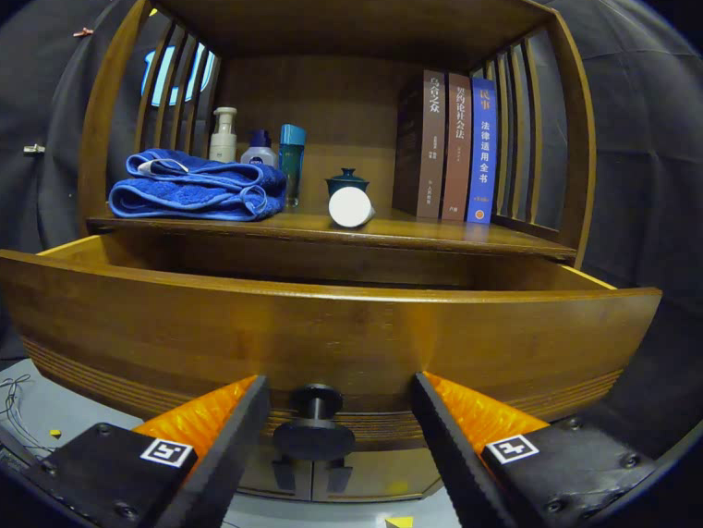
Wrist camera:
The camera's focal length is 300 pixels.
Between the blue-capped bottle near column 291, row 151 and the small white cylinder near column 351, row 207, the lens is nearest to the small white cylinder.
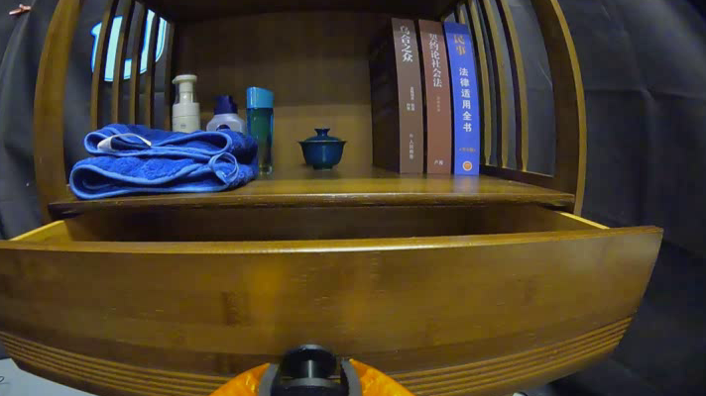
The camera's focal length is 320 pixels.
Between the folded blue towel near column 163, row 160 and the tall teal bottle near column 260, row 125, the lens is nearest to the folded blue towel.
